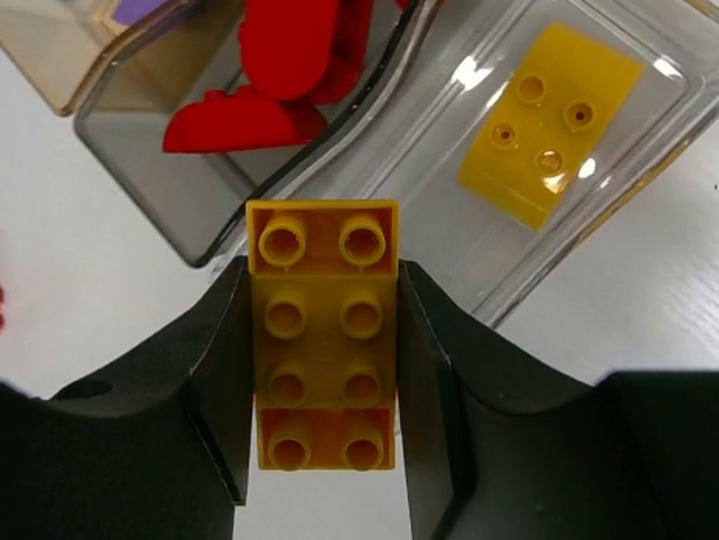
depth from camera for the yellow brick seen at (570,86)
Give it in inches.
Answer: 7.2 in
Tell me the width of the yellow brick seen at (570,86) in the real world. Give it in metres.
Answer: 0.031 m
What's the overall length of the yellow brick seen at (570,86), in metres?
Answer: 0.057 m
